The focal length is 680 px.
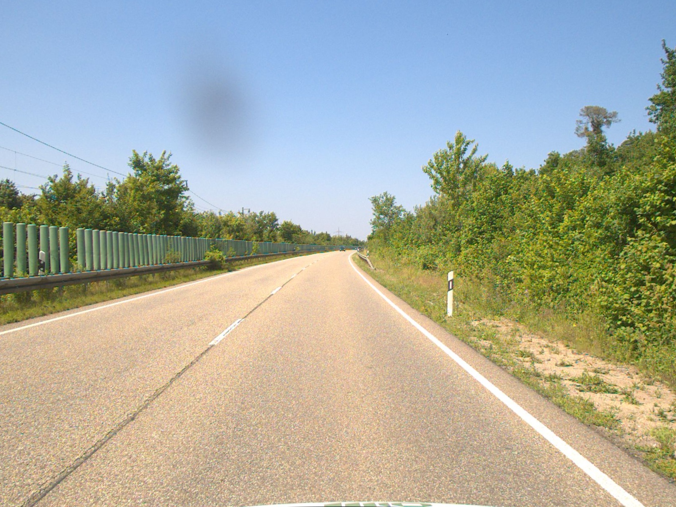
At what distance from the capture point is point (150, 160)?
4126cm

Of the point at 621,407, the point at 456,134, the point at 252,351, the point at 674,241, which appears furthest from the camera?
the point at 456,134

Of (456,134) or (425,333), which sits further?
(456,134)

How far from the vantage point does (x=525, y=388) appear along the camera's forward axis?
7719 mm

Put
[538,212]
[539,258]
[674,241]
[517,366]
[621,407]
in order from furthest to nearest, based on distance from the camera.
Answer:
[538,212]
[539,258]
[674,241]
[517,366]
[621,407]

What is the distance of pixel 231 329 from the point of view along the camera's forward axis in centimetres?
1255

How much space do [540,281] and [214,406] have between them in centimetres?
1306

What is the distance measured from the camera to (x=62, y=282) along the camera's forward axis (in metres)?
17.7

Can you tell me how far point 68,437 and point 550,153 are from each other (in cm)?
7557

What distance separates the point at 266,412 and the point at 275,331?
6.05 metres

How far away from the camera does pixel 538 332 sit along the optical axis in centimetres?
1445

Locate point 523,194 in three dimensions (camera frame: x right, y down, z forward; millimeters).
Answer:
(6749, -2021, 24721)

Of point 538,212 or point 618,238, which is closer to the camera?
point 618,238

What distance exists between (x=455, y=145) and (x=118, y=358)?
25.2m

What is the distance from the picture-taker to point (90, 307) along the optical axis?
650 inches

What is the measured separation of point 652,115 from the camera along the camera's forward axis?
39692mm

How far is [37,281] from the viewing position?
53.5 feet

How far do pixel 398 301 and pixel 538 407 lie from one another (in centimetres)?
1325

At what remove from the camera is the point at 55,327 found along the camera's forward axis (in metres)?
12.5

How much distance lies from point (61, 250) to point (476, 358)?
1322 cm

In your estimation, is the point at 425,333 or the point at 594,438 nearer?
the point at 594,438

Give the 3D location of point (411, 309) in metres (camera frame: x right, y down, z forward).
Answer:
(1.91, 1.38, 17.78)

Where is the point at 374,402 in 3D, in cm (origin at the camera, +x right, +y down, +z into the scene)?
(37, 144, 690)
